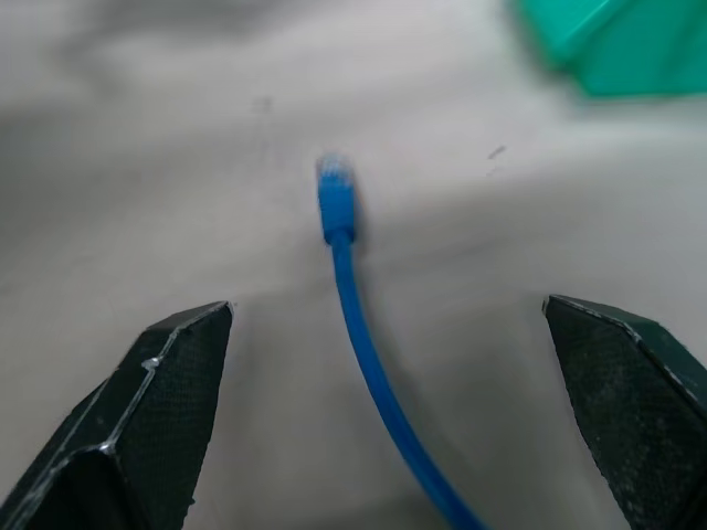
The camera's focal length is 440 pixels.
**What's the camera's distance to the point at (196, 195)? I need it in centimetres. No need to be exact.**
13 cm

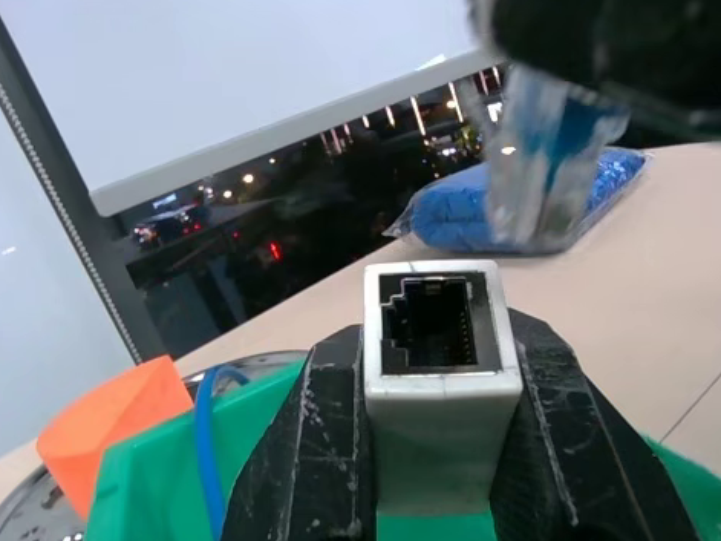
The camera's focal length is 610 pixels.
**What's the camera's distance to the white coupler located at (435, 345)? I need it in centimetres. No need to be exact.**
8 cm

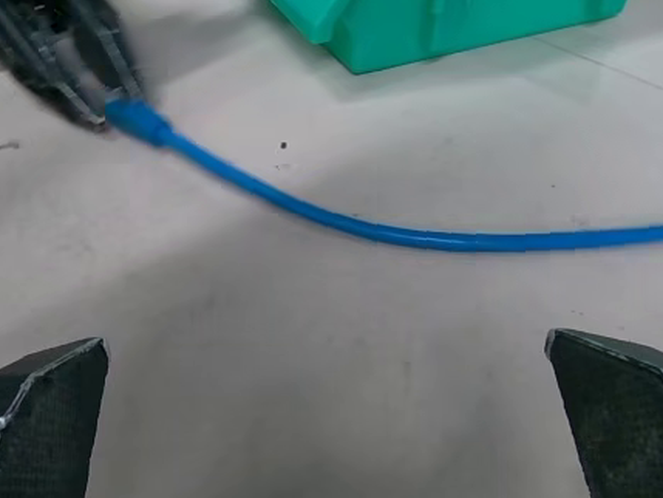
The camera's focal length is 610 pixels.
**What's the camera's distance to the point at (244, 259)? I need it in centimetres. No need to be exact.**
17 cm

